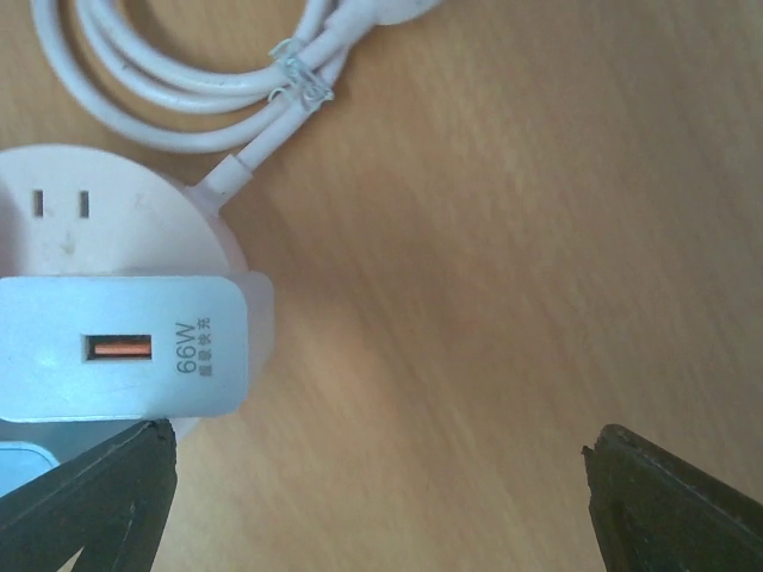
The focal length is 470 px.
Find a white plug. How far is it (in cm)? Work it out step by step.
Pixel: (97, 348)
Edges: (135, 277), (137, 419)
Span in pixels = sqrt((137 - 135)^2 + (419 - 277)^2) = 142 px
Actual span ≈ 2.6 cm
Distance = focal length * actual span / span in pixels = 470 * 2.6 / 142 = 8.6 cm
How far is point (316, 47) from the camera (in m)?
0.156
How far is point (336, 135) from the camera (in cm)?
17.1
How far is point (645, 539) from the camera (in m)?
0.078
